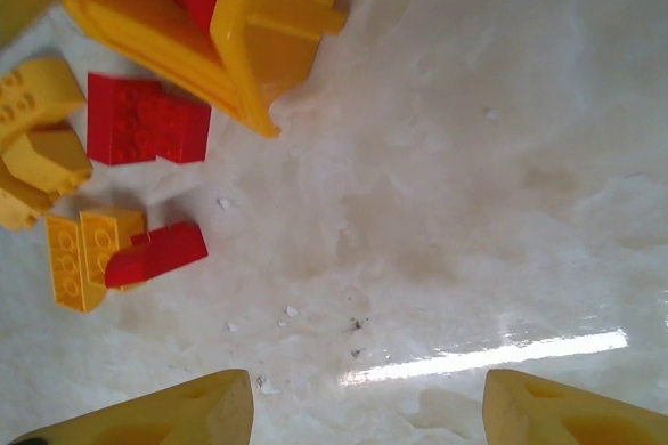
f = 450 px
Input: What's the image-vertical offset of the yellow bin seen at (275, 11) from the gripper's line in the wrist camera (mm)?
Output: 71 mm up
Input: How distant is the red lego seen at (157, 251) from the gripper fingertips (mm)?
Output: 185 mm
Input: Along the gripper's pointing direction, would the yellow bin seen at (275, 11) lie beyond a 200 mm advance? Reply YES or NO.
Output: NO
Input: State the lateral offset of the yellow bin seen at (275, 11) with respect to the gripper tips. Measure in mm.
Output: 31 mm left
